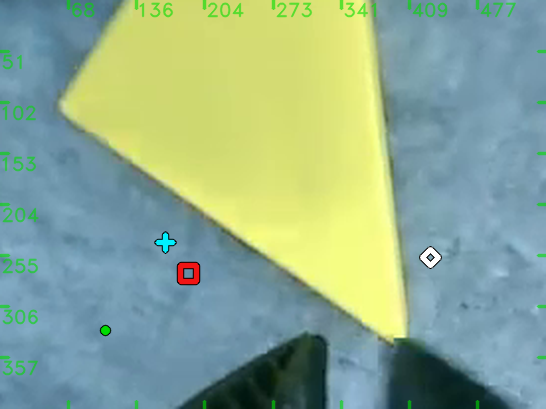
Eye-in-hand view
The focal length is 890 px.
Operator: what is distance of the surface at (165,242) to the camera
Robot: 6.4 inches
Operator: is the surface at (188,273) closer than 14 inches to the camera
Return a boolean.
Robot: True
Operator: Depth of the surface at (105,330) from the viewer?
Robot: 6.8 inches
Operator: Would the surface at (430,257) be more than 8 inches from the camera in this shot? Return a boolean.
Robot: False
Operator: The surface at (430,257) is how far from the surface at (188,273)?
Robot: 1.7 inches
